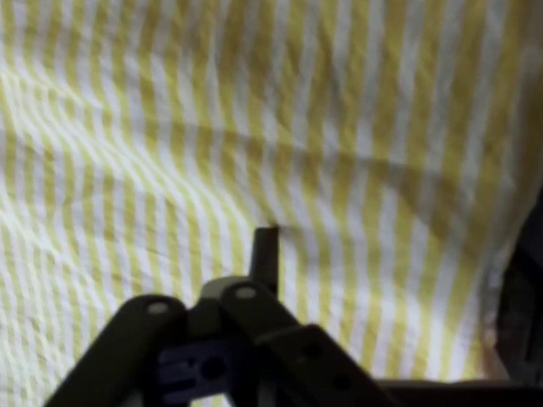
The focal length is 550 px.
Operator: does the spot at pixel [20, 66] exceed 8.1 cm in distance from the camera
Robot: yes
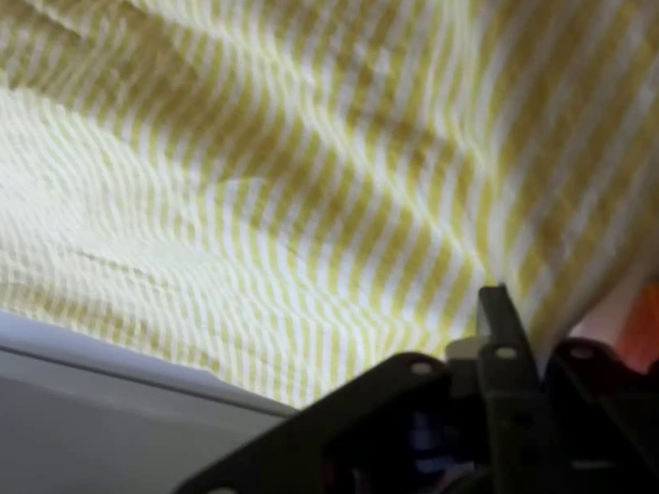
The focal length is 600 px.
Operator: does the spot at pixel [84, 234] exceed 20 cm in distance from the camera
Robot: yes
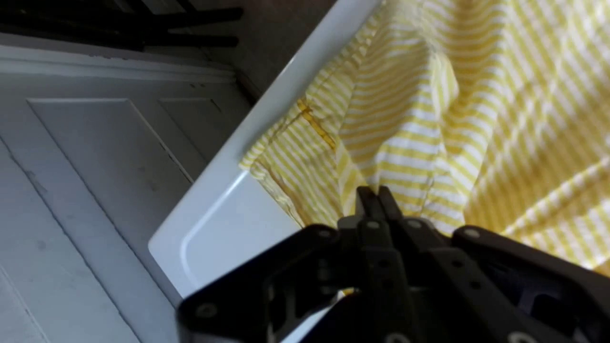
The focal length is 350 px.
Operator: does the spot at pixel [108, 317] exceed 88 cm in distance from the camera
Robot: no
